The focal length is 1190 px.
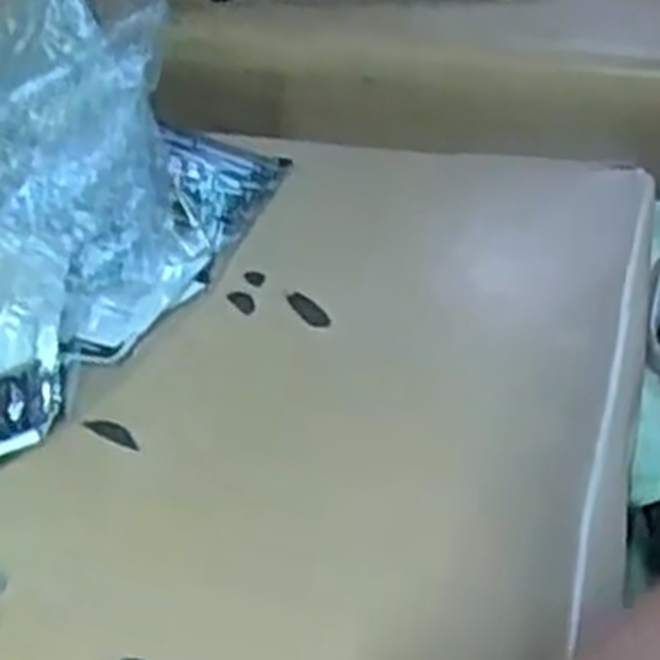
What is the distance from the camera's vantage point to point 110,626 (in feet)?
1.369

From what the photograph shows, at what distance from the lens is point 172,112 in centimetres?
81.7

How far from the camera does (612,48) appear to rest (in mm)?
737

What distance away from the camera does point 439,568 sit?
42.5 cm

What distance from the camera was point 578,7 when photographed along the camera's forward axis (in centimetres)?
77.0

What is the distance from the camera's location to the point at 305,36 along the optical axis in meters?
0.795

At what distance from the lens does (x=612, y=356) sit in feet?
1.589

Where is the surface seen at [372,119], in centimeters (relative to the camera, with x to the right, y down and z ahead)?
(2.8, -13.9, 77.6)

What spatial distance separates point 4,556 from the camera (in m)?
0.438

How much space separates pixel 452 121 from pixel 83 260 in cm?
34.1

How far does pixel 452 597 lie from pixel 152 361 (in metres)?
0.171

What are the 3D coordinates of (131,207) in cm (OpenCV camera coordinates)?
(-8.3, -5.2, 50.1)

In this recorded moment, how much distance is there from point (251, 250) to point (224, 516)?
14.7 cm

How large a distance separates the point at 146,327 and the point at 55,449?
0.221 feet

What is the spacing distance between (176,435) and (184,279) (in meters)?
0.081

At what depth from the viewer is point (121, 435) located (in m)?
0.481

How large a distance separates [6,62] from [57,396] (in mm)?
173

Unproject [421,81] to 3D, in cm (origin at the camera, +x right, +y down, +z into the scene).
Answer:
(5.9, -16.0, 75.6)
